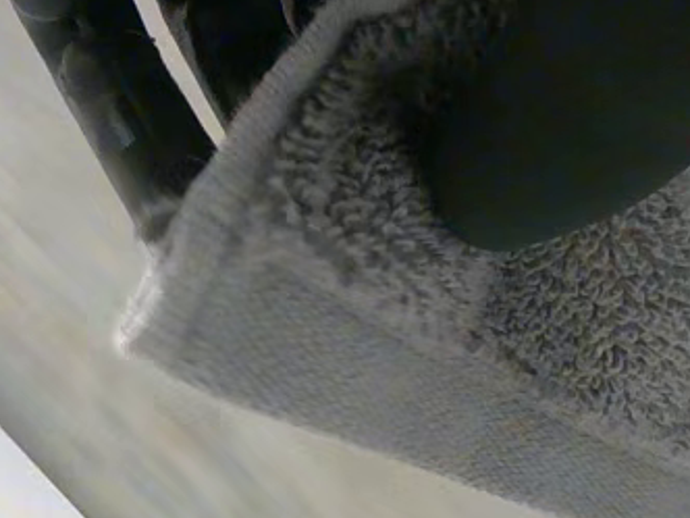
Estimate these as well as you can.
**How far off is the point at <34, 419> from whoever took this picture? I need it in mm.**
610mm

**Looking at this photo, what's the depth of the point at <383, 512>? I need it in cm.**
57.0cm

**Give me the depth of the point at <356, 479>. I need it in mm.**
573mm

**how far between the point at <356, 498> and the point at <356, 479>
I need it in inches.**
0.5in

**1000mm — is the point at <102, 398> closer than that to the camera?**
Yes

